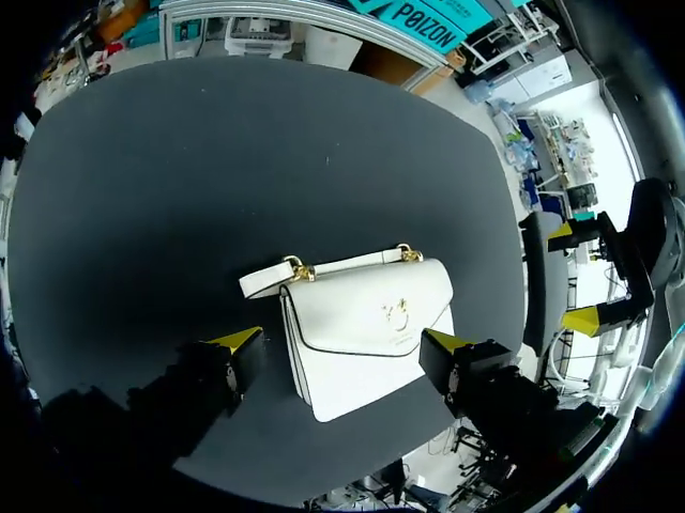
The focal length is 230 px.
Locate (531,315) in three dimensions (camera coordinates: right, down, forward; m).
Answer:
(0.864, 0.279, 0.736)

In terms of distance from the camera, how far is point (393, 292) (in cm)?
22.9

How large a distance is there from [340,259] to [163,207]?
0.211 metres

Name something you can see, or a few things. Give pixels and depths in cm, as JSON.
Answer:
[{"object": "bag", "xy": [365, 338], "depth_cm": 20.3}]

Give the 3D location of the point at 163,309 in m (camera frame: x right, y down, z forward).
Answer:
(-0.179, 0.055, 0.170)

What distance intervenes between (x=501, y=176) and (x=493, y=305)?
1.311 ft

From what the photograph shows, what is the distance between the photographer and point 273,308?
22.3 cm

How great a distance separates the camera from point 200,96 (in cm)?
19.8

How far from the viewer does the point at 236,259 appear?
0.211m

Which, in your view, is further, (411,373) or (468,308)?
(468,308)

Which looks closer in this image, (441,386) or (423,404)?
(441,386)

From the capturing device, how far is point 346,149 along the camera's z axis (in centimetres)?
28.6

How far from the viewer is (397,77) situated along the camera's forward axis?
81.1 centimetres

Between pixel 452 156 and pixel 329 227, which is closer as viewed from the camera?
pixel 329 227

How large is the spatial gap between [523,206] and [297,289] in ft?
12.768

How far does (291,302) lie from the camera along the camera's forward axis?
0.190m

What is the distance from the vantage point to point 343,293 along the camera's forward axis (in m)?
0.209

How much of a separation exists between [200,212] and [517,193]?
12.396 ft
